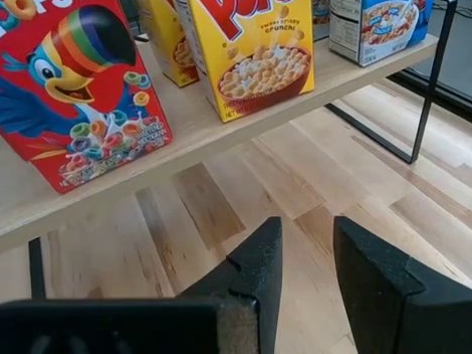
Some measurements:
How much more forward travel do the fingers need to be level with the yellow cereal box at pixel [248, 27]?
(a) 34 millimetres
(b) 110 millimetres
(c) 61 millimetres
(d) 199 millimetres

(b)

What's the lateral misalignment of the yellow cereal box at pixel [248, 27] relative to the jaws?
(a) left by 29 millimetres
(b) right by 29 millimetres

(a)

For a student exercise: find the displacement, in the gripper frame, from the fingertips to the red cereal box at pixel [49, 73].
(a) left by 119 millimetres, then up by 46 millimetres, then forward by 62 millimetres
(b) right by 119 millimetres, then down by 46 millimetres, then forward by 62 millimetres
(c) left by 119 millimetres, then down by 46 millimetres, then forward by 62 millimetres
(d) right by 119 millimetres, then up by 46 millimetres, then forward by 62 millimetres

(a)

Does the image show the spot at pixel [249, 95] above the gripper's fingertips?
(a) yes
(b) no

(a)

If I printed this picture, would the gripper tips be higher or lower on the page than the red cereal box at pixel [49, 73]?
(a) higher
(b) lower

(b)

